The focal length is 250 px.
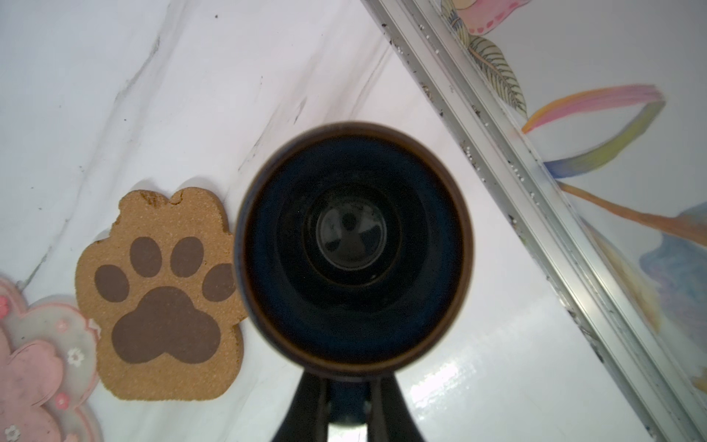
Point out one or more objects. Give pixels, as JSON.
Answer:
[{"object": "small navy cup", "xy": [353, 245]}]

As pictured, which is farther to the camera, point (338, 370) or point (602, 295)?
point (602, 295)

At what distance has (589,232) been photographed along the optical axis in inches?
7.55

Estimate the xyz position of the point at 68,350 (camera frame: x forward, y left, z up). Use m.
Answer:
(0.157, 0.175, -0.084)

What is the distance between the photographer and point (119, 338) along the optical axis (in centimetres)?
15.2

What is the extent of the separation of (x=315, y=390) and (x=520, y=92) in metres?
0.218

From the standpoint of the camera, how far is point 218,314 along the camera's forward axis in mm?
149

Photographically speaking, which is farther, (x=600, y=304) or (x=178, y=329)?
(x=600, y=304)

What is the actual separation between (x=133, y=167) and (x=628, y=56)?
0.928 ft

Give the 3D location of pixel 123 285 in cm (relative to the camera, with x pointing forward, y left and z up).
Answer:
(15.4, 13.7, -4.5)

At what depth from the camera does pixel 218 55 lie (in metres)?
0.164

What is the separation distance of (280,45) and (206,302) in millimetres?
159

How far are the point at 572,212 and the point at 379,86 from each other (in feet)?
0.582

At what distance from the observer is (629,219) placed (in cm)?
15.9

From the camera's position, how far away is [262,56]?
163 mm

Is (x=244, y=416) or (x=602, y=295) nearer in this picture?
(x=244, y=416)

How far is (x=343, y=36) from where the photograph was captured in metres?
0.161

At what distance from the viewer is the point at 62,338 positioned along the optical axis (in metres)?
0.158
